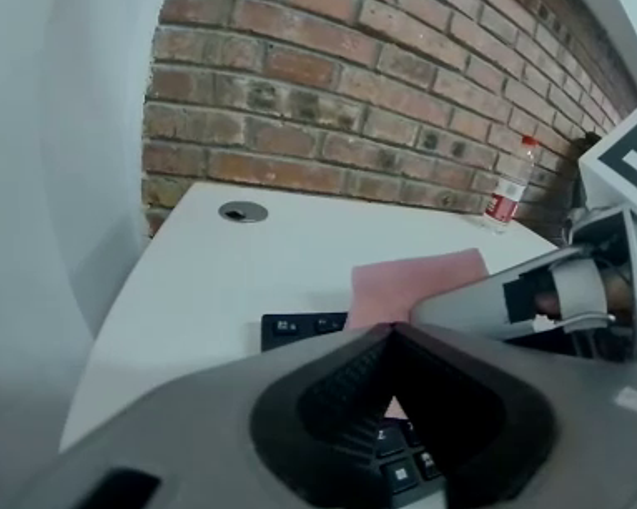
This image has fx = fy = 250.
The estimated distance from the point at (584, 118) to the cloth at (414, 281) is 91.6 centimeters.
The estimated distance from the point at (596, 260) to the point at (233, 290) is 25.8 centimeters.
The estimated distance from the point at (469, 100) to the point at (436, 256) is 44.7 centimeters.
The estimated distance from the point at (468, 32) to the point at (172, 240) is 59.1 centimeters.
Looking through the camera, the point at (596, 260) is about 6.9 centimeters away.
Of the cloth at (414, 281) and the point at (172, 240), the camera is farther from the point at (172, 240).
